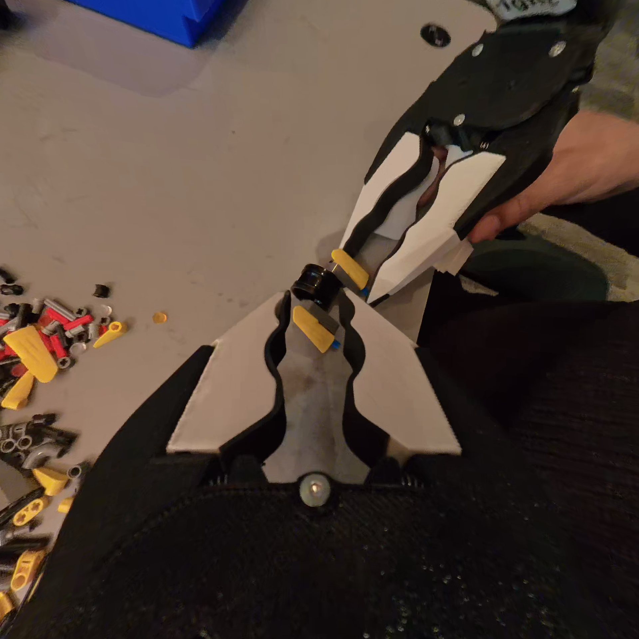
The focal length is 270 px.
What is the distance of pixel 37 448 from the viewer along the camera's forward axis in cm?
15.7

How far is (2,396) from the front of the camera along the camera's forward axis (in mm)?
165

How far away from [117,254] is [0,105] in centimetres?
16.0

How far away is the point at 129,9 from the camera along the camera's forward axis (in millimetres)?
231

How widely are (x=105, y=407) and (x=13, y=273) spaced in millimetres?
115

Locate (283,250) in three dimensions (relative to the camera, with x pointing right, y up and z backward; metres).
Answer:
(-0.029, 0.055, -0.213)

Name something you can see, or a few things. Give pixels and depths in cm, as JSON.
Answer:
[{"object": "grey table", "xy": [207, 172], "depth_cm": 22.1}, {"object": "blue bin", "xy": [155, 16], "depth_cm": 22.9}, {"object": "small orange round stud", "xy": [159, 317], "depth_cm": 18.9}, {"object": "black wheel hub", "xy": [316, 283], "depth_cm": 17.8}]

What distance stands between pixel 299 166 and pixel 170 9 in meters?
0.16

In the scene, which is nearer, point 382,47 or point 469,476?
point 469,476

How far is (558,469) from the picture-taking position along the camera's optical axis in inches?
5.20

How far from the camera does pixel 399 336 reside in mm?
100

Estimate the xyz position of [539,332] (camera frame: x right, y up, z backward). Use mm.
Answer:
(155, -9, -190)

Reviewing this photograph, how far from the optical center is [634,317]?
0.508ft

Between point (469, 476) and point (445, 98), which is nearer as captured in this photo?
point (469, 476)

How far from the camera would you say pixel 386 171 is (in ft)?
0.60

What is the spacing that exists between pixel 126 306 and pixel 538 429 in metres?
0.27

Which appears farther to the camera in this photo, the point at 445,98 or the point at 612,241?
the point at 612,241

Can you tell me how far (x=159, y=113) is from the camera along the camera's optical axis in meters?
0.23
